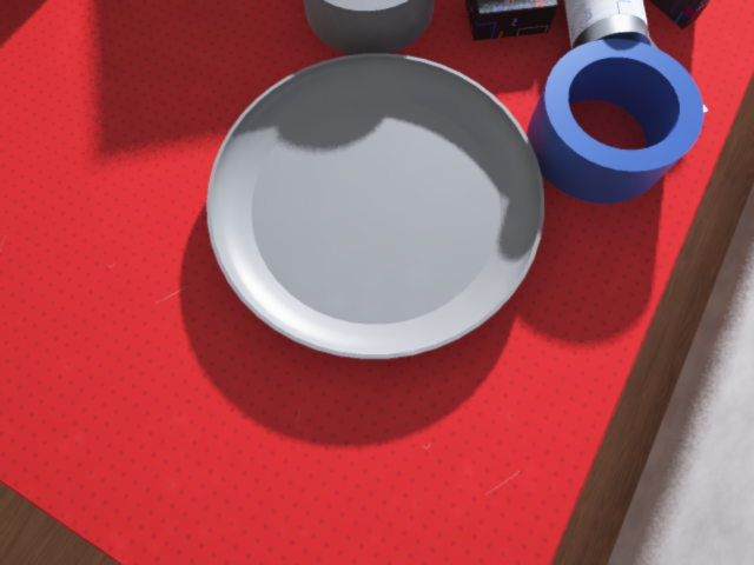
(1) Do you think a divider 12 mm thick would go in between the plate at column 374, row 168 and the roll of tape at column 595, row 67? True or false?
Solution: False.
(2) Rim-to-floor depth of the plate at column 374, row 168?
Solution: 19 mm.
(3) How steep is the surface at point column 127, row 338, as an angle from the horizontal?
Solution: 0 deg.
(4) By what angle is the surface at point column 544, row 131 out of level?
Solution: 90 deg.
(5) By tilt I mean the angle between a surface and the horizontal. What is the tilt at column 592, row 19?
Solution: 47 deg.
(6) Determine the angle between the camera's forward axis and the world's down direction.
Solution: 18 deg.
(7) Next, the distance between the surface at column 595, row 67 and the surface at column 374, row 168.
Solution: 177 mm.
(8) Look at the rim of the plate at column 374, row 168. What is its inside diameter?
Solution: 234 mm.
